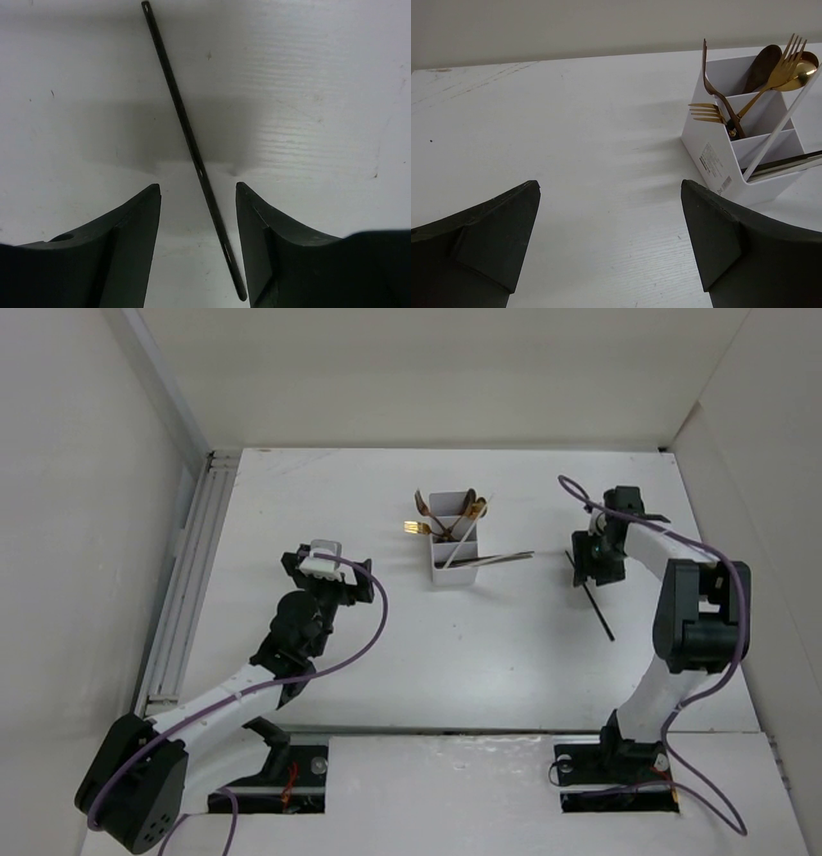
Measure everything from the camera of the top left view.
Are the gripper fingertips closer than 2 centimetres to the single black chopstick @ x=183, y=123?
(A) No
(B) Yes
(A) No
